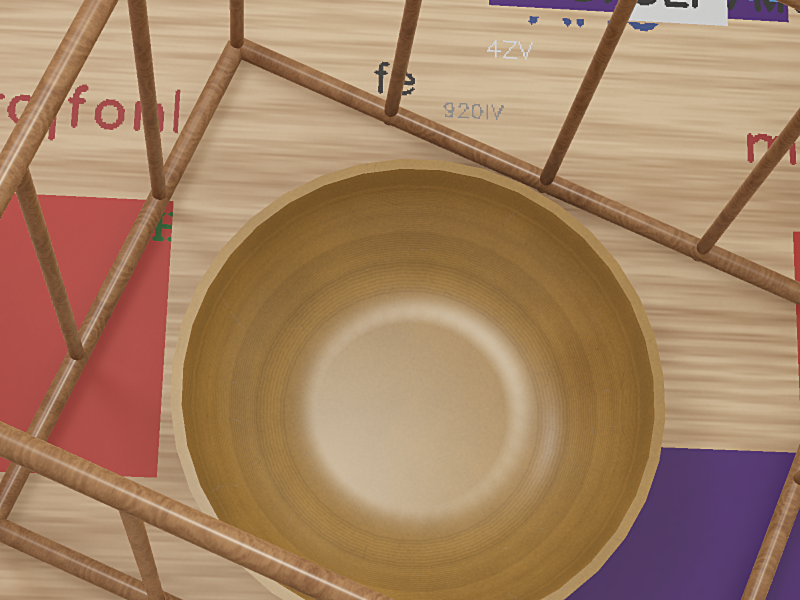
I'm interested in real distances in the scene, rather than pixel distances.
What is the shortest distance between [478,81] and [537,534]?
0.467ft

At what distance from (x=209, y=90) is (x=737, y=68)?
164mm

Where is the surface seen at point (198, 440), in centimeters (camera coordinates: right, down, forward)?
(-5.5, 3.8, 50.6)

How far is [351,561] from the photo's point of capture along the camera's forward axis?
514 mm

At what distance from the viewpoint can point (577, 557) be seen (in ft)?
1.66

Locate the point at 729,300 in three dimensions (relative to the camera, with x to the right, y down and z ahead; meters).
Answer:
(0.098, 0.000, 0.555)

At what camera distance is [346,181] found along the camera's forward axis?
524mm

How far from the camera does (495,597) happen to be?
0.51 meters

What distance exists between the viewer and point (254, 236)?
1.701ft

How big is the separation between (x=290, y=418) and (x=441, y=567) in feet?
0.20

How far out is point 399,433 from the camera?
53.1 cm

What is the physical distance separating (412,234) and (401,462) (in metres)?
0.07

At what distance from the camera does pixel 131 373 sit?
1.751ft

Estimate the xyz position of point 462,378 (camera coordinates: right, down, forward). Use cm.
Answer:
(1.8, 2.3, 53.7)

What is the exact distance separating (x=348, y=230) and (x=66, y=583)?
5.00 inches

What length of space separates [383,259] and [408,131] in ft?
0.14

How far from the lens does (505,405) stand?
21.11 inches

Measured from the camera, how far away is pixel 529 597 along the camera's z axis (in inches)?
19.64
